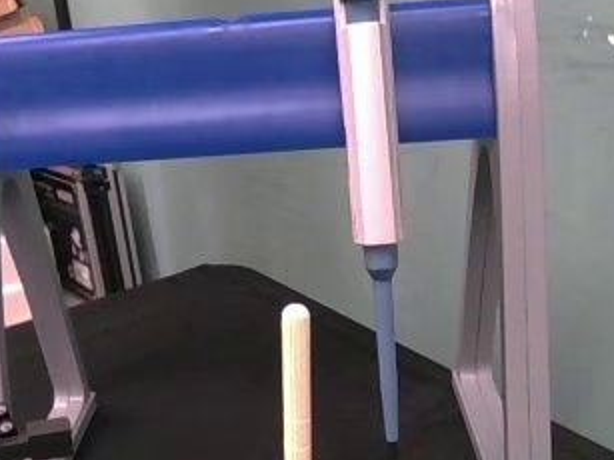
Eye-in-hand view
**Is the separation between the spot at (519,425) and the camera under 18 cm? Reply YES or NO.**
NO.

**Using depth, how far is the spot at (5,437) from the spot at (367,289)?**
I'd say 81.4 cm.

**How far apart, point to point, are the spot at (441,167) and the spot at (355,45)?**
Around 58.0 cm.

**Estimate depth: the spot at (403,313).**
Maybe 105.5 cm.

